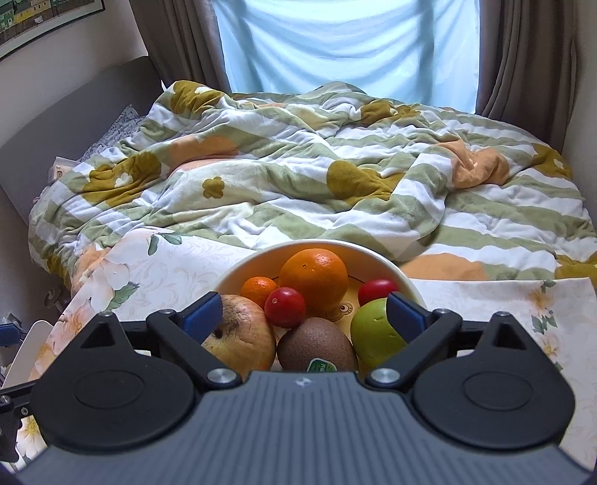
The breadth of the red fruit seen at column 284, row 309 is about 3.0 centimetres.
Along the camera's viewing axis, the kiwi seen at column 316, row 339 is 18.4 centimetres out.
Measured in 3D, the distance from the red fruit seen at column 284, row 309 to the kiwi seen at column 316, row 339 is 3.1 centimetres.
